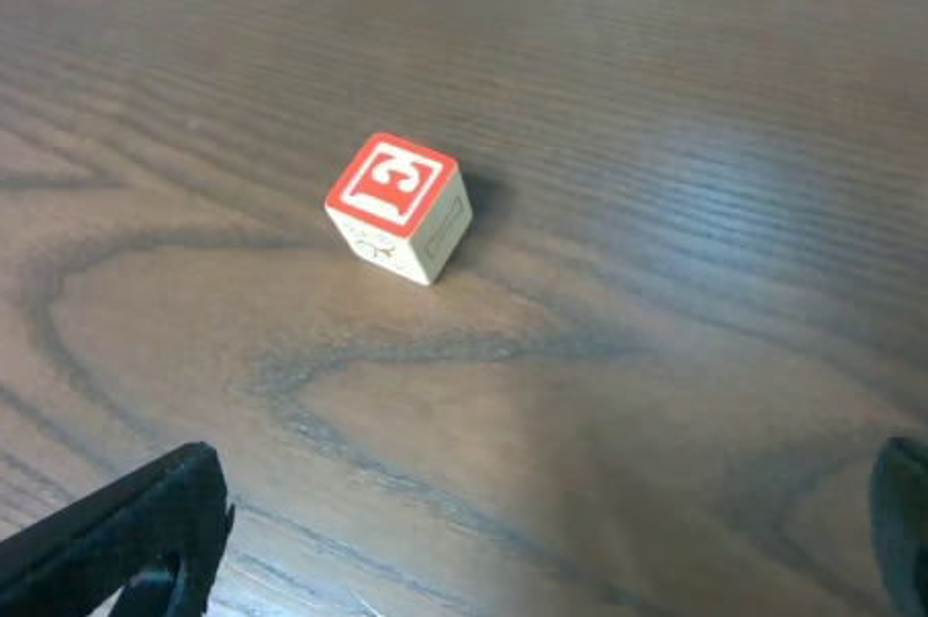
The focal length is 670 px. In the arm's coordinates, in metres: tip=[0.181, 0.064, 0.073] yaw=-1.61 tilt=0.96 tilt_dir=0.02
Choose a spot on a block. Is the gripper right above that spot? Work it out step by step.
Block: pixel (395, 201)
Spot straight below the gripper: (567, 555)
Error right in the image ≈ -0.046 m
Error up in the image ≈ 0.089 m
Image right, in the arm's axes = (cos(yaw), sin(yaw)) = (cos(-1.61), sin(-1.61)) = (-0.039, -0.999)
Image up, in the arm's axes = (-sin(yaw), cos(yaw)) = (0.999, -0.039)
Move = error right × image right + error up × image up = -0.046 × (-0.039, -0.999) + 0.089 × (0.999, -0.039) = (0.091, 0.042) m
Target = tip + move = (0.181, 0.064) + (0.091, 0.042) = (0.272, 0.106) m
Length of the move = √(0.091² + 0.042²) = 0.100 m
Lined up (within 0.02 m)? 0.100 ≥ 0.02, so no
